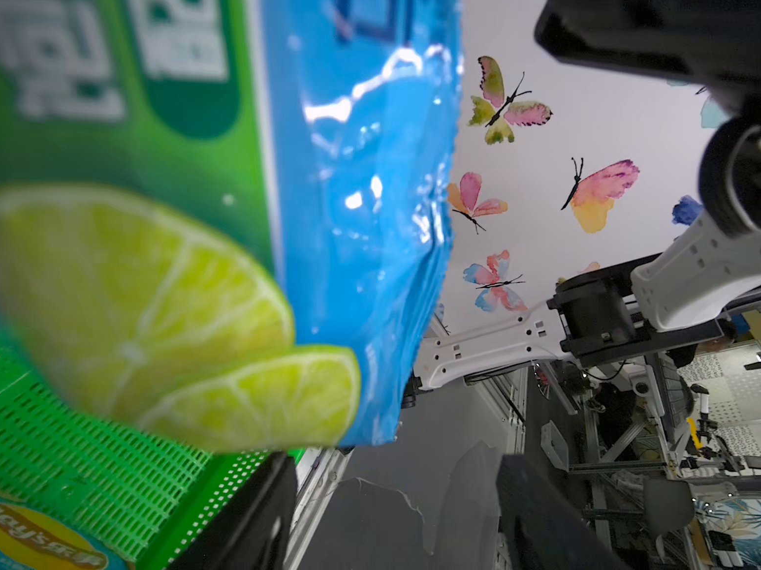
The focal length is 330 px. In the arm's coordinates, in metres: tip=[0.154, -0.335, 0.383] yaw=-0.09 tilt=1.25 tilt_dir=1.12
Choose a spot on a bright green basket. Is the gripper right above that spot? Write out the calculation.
Bright green basket: at (131, 487)
Where the gripper would land: (99, 515)
Error right in the image ≈ 0.016 m
Error up in the image ≈ 0.022 m
Image right, in the arm's axes = (cos(yaw), sin(yaw)) = (cos(-0.09), sin(-0.09)) = (0.996, -0.090)
Image up, in the arm's axes = (-sin(yaw), cos(yaw)) = (0.090, 0.996)
Move = error right × image right + error up × image up = 0.016 × (0.996, -0.090) + 0.022 × (0.090, 0.996) = (0.018, 0.020) m
New position = tip + move = (0.154, -0.335) + (0.018, 0.020) = (0.172, -0.315) m
Distance to move = √(0.018² + 0.020²) = 0.027 m
Lined up (within 0.02 m)? 0.027 ≥ 0.02, so no
